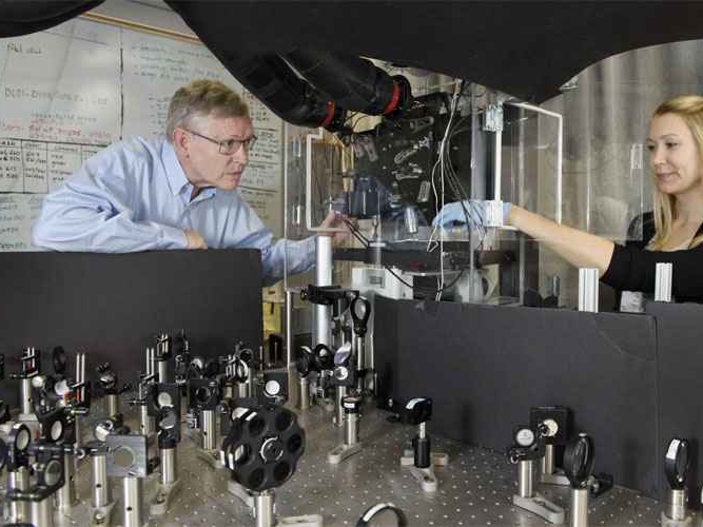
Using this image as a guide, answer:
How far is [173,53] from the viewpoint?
9.20 feet

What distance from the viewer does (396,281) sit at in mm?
1539

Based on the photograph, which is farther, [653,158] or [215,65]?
[215,65]

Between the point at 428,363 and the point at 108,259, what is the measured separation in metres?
0.96

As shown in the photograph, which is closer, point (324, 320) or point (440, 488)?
point (440, 488)

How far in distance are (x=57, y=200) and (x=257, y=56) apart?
95 centimetres

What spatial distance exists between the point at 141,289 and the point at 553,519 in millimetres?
1268

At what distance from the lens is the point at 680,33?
109cm

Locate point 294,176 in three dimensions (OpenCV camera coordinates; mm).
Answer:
(-187, -286, 1891)

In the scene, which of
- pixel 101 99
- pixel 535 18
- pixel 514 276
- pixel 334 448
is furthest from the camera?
pixel 101 99

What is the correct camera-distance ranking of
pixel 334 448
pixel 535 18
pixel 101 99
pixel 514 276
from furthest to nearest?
pixel 101 99 → pixel 514 276 → pixel 334 448 → pixel 535 18

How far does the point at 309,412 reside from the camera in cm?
153

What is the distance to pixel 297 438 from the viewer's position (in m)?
0.95

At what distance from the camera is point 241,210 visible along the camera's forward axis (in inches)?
91.4

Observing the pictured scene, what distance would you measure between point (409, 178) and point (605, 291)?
0.63 meters

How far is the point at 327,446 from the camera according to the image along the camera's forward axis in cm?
128

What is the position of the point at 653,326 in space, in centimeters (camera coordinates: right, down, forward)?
(53, 11, 99)

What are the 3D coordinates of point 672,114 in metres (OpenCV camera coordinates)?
(0.86, -0.40, 1.51)

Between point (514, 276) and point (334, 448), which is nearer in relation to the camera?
point (334, 448)

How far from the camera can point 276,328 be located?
2498 millimetres

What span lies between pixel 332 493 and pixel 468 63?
2.96 ft

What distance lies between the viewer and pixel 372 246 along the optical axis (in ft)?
5.39

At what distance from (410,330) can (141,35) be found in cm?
211
